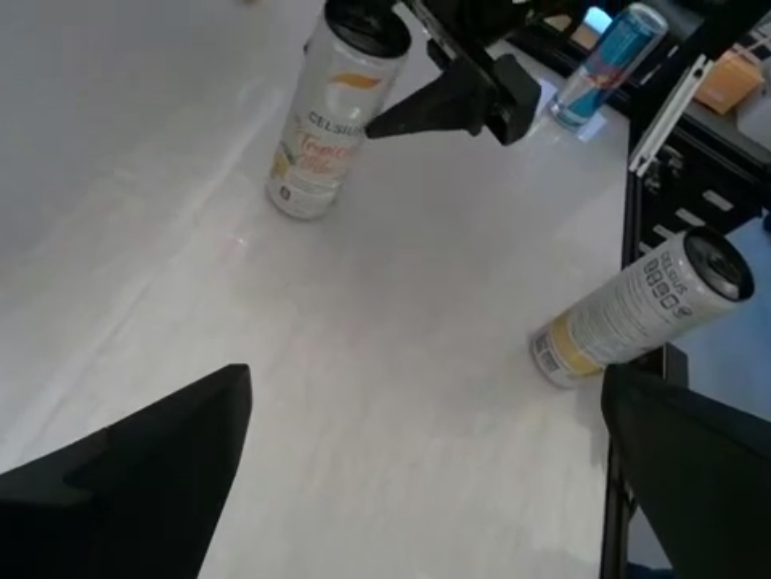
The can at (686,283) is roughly 5.6 cm across.
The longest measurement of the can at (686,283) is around 16.2 cm.
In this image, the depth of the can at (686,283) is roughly 31.1 cm.
